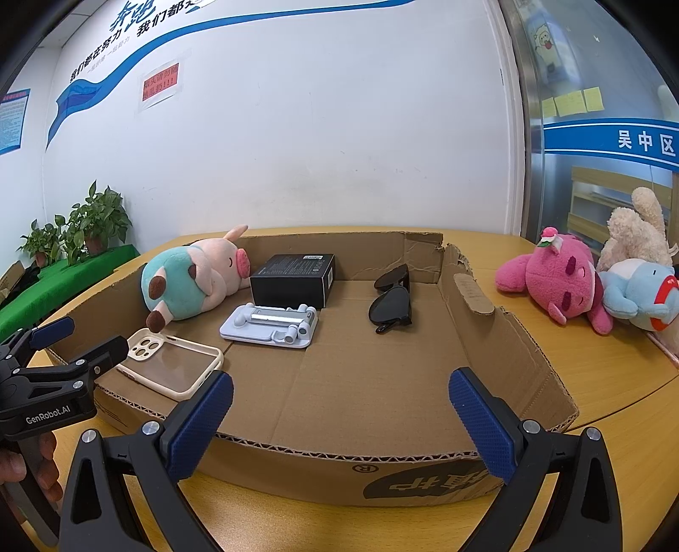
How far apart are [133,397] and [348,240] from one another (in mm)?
359

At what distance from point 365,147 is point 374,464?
86.3 centimetres

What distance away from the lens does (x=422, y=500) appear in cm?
10.7

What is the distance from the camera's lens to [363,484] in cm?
9.5

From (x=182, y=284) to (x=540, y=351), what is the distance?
14.01 inches

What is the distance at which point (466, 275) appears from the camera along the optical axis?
253 millimetres

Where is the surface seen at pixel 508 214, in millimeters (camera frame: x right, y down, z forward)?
(612, -293, 776)

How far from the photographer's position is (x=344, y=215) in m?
0.861

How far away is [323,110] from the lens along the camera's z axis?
70.4 centimetres

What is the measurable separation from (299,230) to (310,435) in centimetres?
73.7

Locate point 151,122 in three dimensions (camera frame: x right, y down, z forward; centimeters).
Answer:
(-82.6, -75.4, 72.7)

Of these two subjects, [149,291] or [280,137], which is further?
[280,137]

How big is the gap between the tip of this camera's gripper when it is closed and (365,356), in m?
0.127

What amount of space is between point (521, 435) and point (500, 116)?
3.309 ft

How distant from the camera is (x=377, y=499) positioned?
10.7 centimetres

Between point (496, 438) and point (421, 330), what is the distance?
0.757 ft

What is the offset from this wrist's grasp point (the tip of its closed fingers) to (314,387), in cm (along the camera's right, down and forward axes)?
(-2.3, 4.3, 8.7)

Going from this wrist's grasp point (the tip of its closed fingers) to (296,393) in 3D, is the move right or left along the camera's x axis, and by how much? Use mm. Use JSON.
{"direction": "left", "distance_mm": 38}

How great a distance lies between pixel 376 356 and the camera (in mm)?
251

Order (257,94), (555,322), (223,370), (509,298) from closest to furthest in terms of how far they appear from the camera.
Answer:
(223,370), (555,322), (509,298), (257,94)

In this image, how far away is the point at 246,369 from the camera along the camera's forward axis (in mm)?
235

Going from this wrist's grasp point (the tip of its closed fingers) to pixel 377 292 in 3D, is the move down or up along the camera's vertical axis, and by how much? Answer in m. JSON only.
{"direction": "up", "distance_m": 0.040}

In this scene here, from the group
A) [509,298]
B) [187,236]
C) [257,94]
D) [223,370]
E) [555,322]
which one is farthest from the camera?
[187,236]

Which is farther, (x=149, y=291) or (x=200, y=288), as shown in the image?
(x=200, y=288)

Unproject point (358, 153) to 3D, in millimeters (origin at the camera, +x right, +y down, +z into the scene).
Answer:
(62, -460, 761)

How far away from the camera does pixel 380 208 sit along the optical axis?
2.742 feet

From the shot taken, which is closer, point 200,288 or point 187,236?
point 200,288
